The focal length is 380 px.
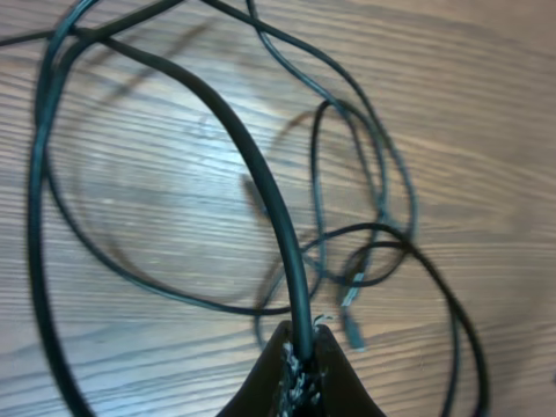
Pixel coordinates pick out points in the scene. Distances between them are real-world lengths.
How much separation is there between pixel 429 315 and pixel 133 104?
0.29 m

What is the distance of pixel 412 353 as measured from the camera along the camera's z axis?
12.89 inches

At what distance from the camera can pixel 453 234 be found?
0.34 meters

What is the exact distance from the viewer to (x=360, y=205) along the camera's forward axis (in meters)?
0.31

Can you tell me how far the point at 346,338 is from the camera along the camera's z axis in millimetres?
307

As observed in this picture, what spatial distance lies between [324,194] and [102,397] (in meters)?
0.21

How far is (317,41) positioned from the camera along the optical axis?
29.2cm

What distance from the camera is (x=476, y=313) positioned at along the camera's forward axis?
1.143 feet

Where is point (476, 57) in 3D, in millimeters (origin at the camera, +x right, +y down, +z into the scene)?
(188, -143, 340)

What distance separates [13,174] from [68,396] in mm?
142

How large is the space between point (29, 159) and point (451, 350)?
0.37 meters

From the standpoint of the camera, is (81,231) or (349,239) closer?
(81,231)

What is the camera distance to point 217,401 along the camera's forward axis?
0.28 meters

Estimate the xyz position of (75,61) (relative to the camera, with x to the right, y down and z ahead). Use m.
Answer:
(-0.125, -0.091, 0.244)

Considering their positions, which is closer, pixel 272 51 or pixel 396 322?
pixel 272 51

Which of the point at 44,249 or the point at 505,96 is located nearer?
the point at 44,249

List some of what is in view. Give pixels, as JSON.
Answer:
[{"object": "cables", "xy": [286, 233]}]

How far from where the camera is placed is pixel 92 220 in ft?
0.82
